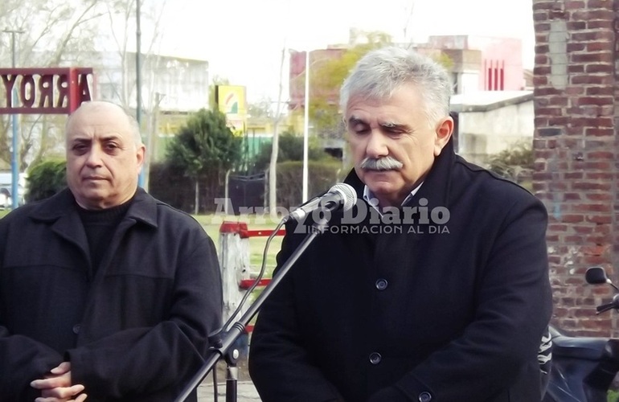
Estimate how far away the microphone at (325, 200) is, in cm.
284.0
